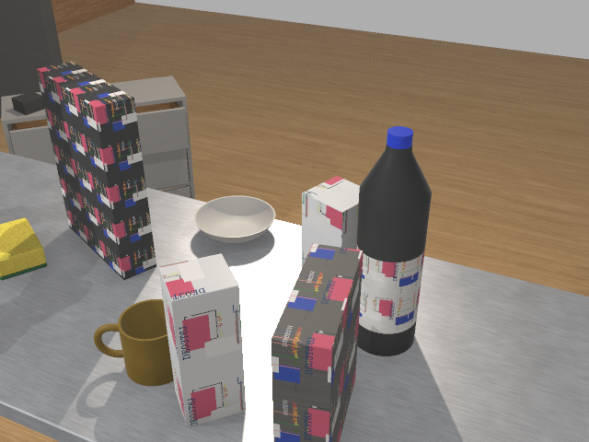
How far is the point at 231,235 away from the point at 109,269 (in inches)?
8.31

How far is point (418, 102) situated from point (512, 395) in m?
3.430

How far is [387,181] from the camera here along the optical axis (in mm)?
790

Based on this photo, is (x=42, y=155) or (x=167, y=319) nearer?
(x=167, y=319)

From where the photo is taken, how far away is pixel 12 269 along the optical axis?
105.9 cm

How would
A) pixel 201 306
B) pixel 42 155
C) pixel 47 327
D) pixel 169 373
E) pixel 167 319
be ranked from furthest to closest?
pixel 42 155 > pixel 47 327 > pixel 169 373 > pixel 167 319 > pixel 201 306

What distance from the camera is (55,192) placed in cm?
130.0

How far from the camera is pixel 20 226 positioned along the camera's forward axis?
1.124 meters

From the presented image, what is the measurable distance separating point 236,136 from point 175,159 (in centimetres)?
152.2

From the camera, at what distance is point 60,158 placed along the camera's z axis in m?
1.100

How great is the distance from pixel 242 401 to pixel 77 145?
46.7 centimetres

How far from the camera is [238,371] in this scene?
2.596 ft

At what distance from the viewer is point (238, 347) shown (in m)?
0.773

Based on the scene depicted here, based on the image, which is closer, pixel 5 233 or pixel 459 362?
pixel 459 362

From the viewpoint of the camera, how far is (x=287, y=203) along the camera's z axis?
306.4 cm

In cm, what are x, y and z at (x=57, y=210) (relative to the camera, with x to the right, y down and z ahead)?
(-43.8, -2.0, 124.4)

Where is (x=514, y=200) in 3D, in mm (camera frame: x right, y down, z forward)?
(1012, -95, 3089)

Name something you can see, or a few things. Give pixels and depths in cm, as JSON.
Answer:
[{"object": "bowl", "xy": [235, 218], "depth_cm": 120.9}]
